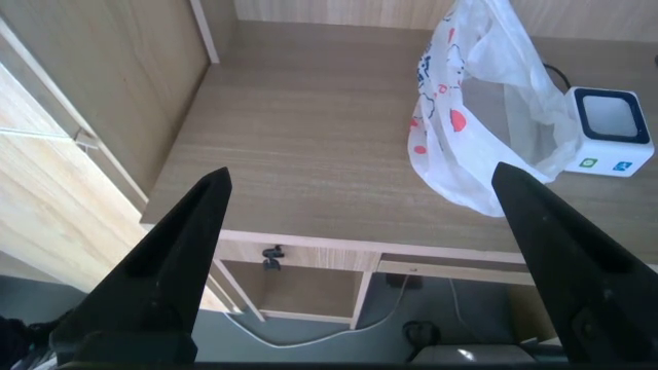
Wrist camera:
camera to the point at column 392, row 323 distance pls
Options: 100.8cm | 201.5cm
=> 100.8cm
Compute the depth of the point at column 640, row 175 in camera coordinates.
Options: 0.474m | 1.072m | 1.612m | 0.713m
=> 0.474m
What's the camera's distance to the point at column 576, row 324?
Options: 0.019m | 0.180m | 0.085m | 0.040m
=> 0.085m
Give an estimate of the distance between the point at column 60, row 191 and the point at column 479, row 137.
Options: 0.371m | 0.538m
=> 0.538m
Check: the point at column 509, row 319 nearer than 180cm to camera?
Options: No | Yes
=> Yes
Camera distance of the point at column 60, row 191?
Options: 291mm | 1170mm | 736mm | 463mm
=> 463mm
